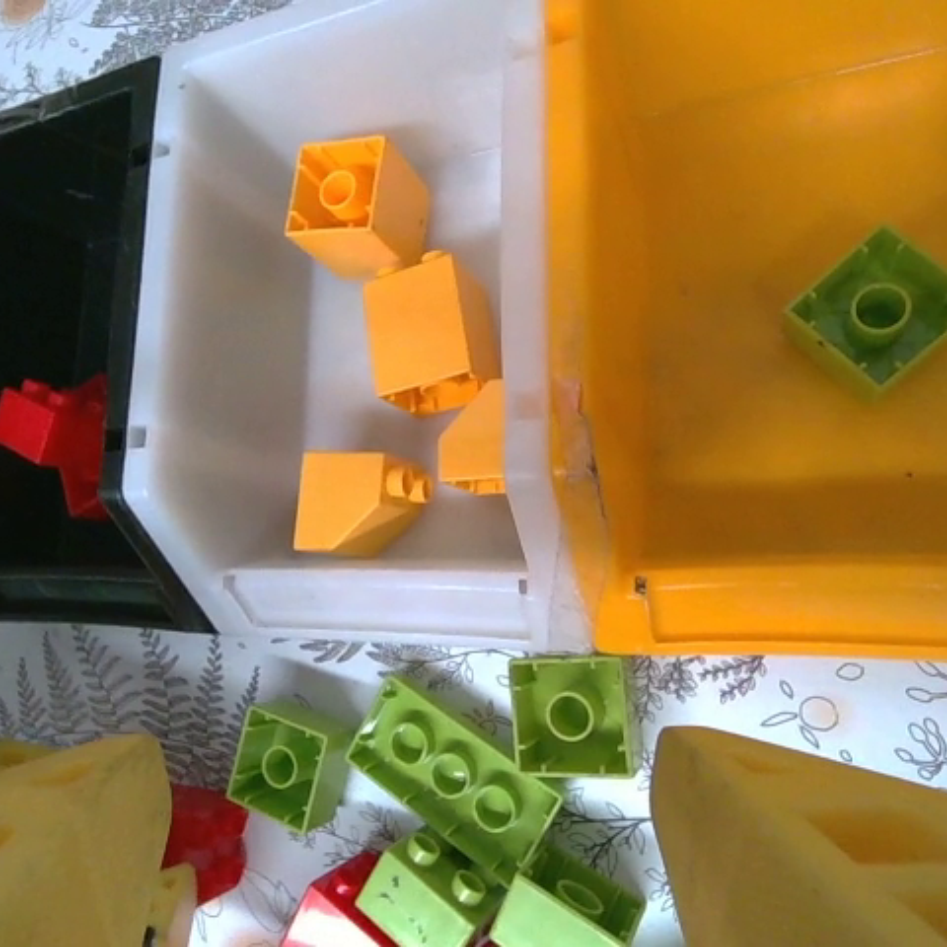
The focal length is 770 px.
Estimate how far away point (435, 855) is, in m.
0.217
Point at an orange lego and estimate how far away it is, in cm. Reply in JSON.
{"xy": [358, 202], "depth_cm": 24.3}
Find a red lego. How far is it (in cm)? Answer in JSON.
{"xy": [330, 916], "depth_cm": 22.0}
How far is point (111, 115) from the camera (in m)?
0.255
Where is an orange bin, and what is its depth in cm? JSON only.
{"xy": [752, 508], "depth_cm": 21.4}
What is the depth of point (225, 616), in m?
0.243
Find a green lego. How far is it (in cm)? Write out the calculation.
Position in the image: (888, 304)
Endpoints: (839, 265), (922, 360)
Size in the image = √((922 − 839)² + (360 − 265)²) = 126 px
Actual size ≈ 3.1 cm
Distance = focal length × actual size / size in the image = 770 × 3.1 / 126 = 18.9 cm
